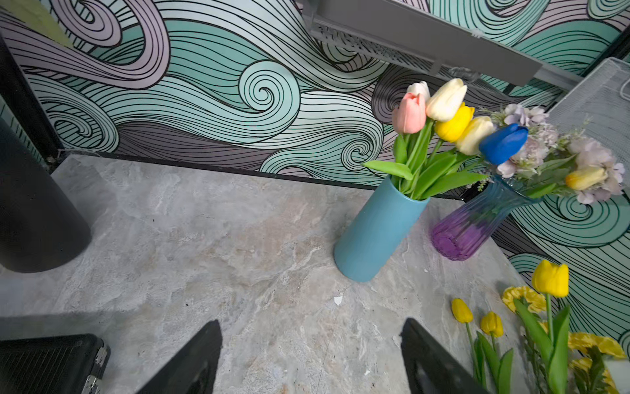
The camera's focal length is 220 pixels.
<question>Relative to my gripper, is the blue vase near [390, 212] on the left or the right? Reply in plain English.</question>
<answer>right</answer>
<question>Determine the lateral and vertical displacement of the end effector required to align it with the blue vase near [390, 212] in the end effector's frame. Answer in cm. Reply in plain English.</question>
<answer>The gripper should go 12.2 centimeters right and 7.9 centimeters down.</answer>
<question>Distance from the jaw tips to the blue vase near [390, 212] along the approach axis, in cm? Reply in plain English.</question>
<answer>23.2 centimeters ahead.</answer>
